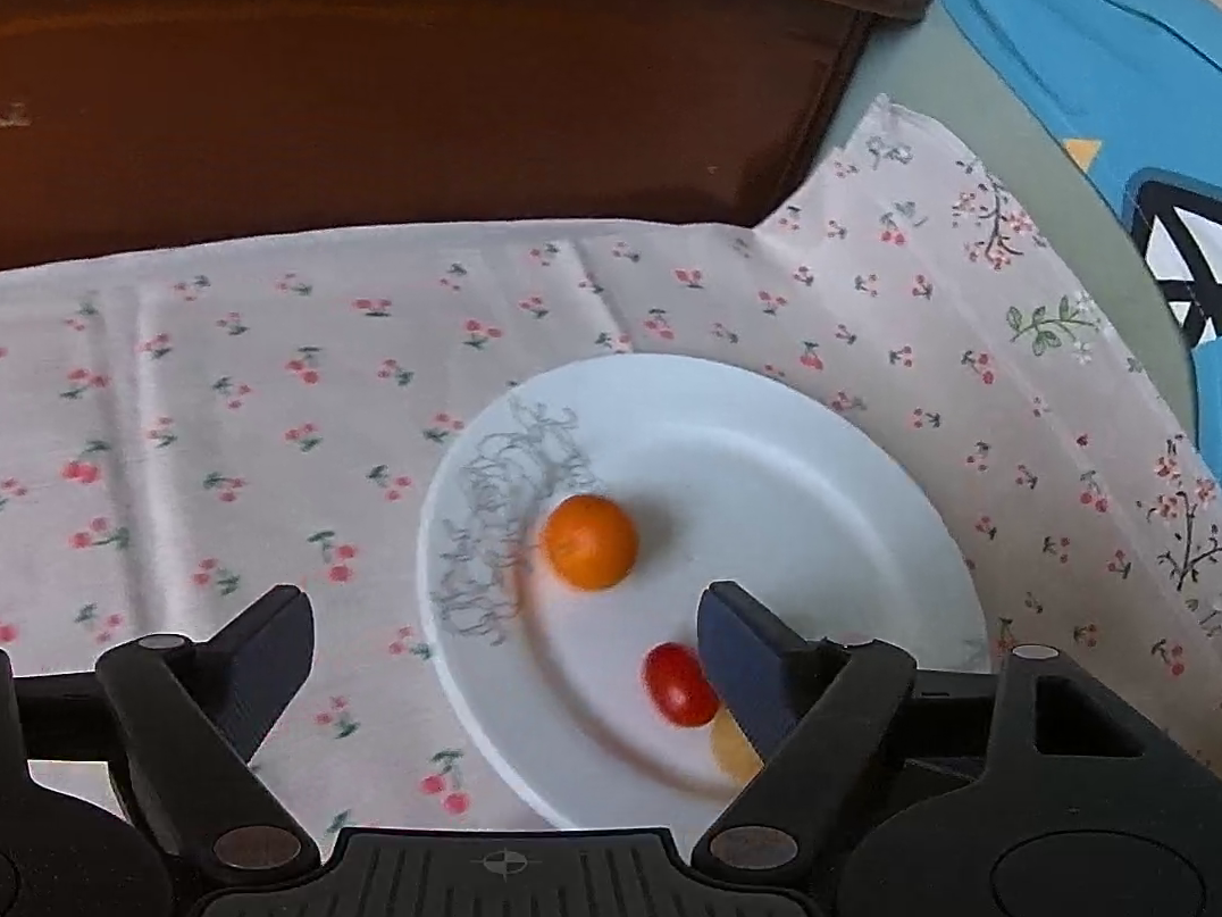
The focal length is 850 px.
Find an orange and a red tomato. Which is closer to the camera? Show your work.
Orange: at (592, 541), depth ≈ 25.6 cm
Red tomato: at (679, 690), depth ≈ 22.9 cm
Compare the depths: 22.9 < 25.6
Answer: red tomato
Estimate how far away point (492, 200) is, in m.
0.379
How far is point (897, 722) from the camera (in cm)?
8.0
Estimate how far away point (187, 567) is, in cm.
24.2
